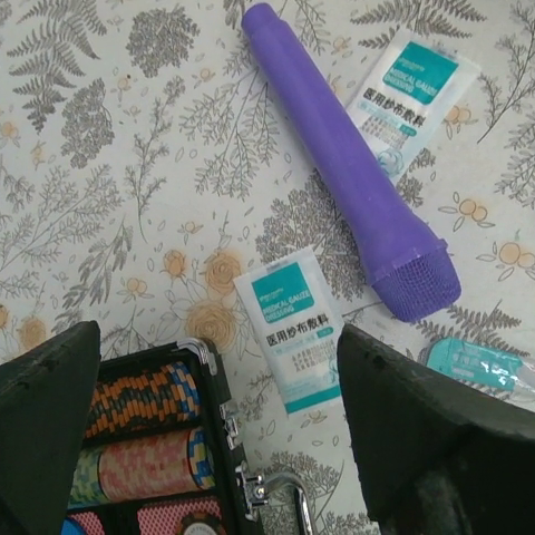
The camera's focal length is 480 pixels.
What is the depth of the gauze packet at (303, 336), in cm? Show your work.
Physical size: about 9.8 cm
Endpoints: (273, 263), (329, 400)
Apparent size = sqrt((329 - 273)^2 + (400 - 263)^2) = 148 px
Depth = focal length * physical size / apparent size = 480 * 9.8 / 148 = 31.8 cm
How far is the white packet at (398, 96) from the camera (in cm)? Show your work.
Physical size: about 5.8 cm
Endpoints: (369, 74), (438, 126)
Apparent size = sqrt((438 - 369)^2 + (126 - 74)^2) = 86 px
Depth = focal length * physical size / apparent size = 480 * 5.8 / 86 = 32.4 cm
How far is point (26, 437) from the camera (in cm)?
9.4
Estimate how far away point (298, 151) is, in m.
0.335
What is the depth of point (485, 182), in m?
0.293
